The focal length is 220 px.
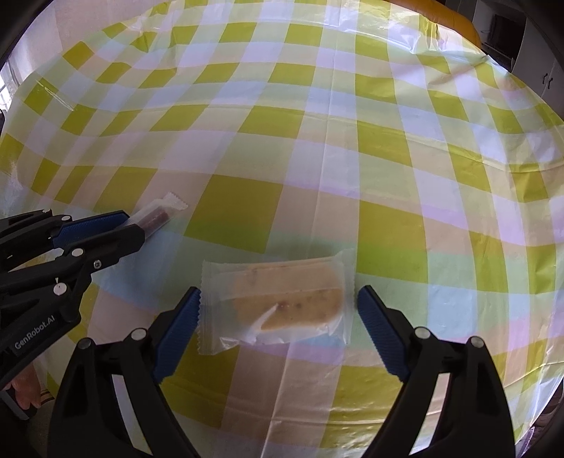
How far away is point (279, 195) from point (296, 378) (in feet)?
0.390

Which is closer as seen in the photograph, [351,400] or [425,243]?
[351,400]

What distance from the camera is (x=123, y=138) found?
197 millimetres

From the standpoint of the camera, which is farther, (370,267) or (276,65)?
(276,65)

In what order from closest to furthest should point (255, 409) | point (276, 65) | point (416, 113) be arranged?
point (255, 409) < point (416, 113) < point (276, 65)

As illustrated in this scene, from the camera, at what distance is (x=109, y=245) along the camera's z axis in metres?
0.093

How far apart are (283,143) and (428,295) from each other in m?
0.167

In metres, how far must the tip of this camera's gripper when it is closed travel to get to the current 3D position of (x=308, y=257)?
0.027

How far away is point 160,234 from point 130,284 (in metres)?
0.042

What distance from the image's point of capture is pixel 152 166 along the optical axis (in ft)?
0.557

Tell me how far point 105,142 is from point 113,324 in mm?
235

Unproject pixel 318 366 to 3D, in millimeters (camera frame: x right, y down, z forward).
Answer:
(20, 73, 101)

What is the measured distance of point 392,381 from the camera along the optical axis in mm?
94

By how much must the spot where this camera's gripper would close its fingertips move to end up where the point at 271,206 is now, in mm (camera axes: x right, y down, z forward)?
(-8, -54, 19)

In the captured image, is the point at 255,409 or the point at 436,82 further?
the point at 436,82

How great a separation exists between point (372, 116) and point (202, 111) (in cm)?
19.4

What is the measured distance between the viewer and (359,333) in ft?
0.358

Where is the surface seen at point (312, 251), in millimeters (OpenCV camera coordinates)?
(19, 12, 133)

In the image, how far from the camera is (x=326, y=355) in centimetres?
10.4

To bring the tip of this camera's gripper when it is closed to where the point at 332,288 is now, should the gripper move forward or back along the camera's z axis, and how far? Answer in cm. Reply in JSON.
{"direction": "back", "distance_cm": 2.6}

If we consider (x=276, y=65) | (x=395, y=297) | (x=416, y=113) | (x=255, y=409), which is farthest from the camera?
(x=276, y=65)

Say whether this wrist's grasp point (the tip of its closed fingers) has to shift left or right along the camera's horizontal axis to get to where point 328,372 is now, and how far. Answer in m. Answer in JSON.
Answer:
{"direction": "right", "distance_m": 0.024}

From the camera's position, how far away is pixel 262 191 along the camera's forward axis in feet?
0.506

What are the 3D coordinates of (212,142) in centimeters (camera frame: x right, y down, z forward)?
(-6.4, -8.3, 18.2)

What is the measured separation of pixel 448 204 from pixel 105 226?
10.75 inches

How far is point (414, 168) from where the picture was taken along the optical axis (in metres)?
0.171

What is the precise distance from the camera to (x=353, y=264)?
5.07 inches
